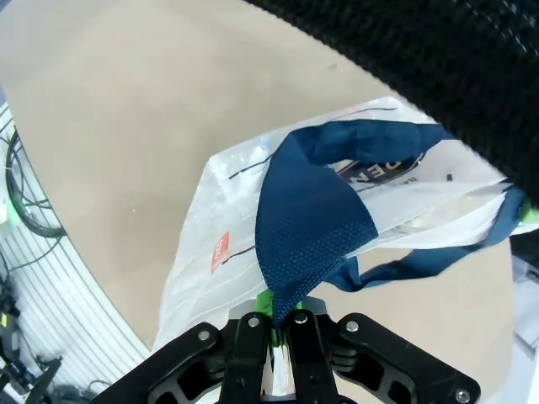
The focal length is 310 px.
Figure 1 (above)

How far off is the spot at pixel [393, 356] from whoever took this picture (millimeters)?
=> Estimated at 80 millimetres.
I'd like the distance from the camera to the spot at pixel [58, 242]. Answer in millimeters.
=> 506 millimetres, roughly.
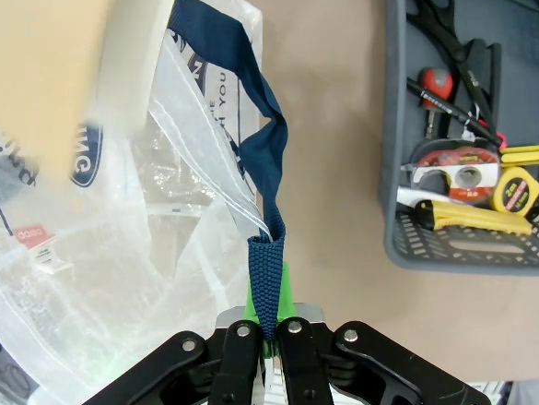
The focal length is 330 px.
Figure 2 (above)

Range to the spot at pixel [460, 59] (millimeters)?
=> Maybe 284 millimetres.
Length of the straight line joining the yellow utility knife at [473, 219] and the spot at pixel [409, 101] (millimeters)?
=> About 141 millimetres, straight-line.
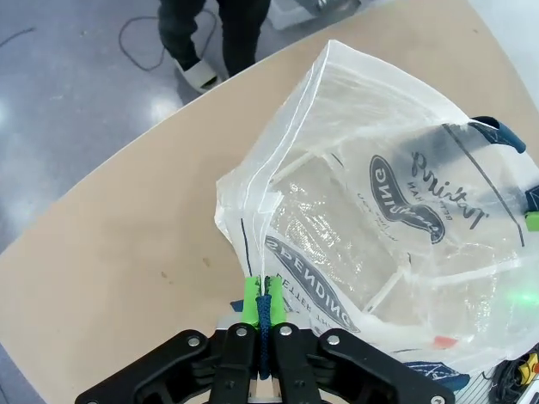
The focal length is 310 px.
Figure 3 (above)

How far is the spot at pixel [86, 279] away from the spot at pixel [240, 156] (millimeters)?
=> The distance is about 269 millimetres.
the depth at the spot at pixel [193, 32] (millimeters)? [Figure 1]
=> 310 millimetres.
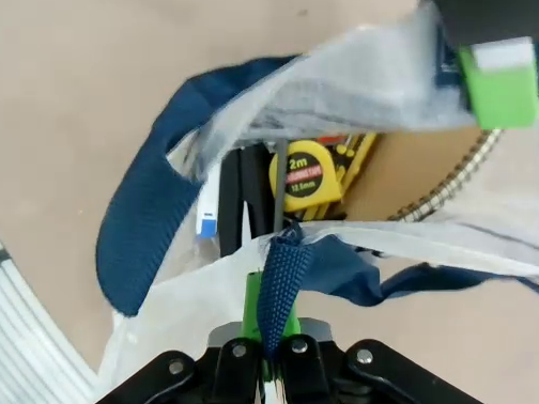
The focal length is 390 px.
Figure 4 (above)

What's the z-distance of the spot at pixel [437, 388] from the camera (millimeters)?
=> Around 81 millimetres.
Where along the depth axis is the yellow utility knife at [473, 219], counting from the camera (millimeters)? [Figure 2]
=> The yellow utility knife at [473, 219] sits about 303 millimetres away.
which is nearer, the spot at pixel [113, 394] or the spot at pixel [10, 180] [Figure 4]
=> It looks like the spot at pixel [113, 394] is nearer.
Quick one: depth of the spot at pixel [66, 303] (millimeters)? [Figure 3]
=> Depth: 353 millimetres.
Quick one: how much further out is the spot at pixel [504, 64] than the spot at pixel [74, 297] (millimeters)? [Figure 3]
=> About 193 millimetres further away.
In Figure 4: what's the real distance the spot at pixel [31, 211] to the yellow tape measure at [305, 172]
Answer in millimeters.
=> About 290 millimetres, straight-line.
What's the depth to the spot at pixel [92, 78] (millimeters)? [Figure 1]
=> Approximately 306 millimetres.
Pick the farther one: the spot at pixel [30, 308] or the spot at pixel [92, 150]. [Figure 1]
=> the spot at pixel [30, 308]
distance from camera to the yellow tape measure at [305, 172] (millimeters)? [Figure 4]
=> The yellow tape measure at [305, 172] sits about 299 millimetres away.
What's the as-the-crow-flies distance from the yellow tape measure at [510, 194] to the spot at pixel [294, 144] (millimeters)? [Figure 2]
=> Around 256 millimetres, point to point.
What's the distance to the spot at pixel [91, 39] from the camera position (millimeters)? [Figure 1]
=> The camera is 293 millimetres from the spot at pixel [91, 39].
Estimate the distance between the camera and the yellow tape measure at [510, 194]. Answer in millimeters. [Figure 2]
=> Approximately 303 millimetres.
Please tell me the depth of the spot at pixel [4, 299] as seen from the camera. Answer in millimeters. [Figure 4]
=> About 526 millimetres.
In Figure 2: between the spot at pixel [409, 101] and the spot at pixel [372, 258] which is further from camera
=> The more distant is the spot at pixel [372, 258].
